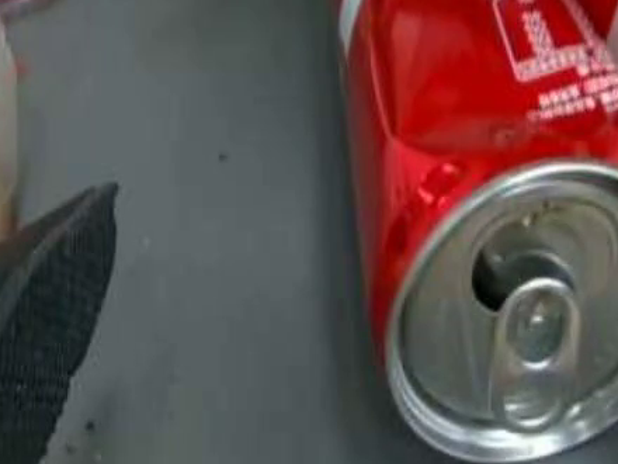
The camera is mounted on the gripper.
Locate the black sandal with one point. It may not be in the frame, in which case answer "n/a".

n/a

Could you estimate how far the red soda can at pixel [492, 90] is from the camera? (in centimeters) A rough figure will do. It may not be in the frame, in which case answer "n/a".

12 cm.

